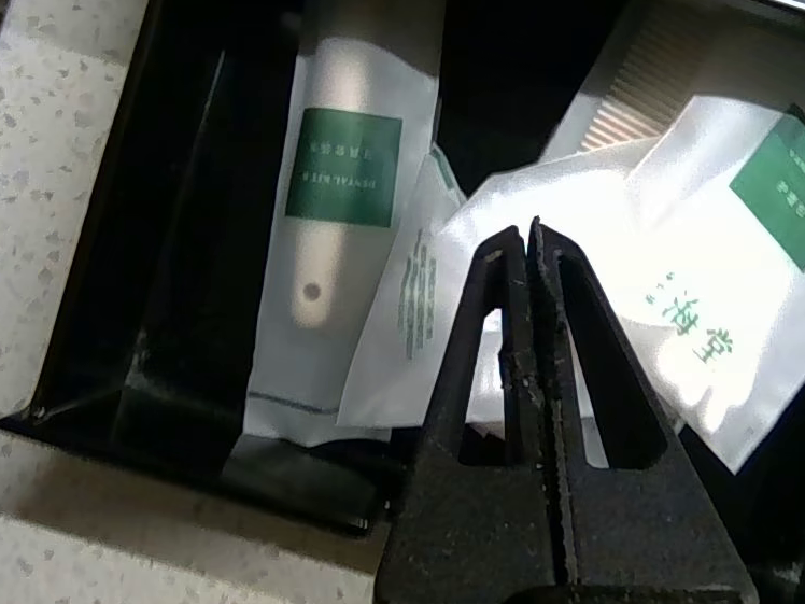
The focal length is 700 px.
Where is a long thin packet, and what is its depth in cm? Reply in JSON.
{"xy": [338, 214], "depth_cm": 17.8}
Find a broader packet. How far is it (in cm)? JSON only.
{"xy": [747, 255], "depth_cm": 16.6}
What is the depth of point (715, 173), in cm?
16.5
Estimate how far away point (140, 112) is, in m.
0.159
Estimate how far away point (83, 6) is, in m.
0.203
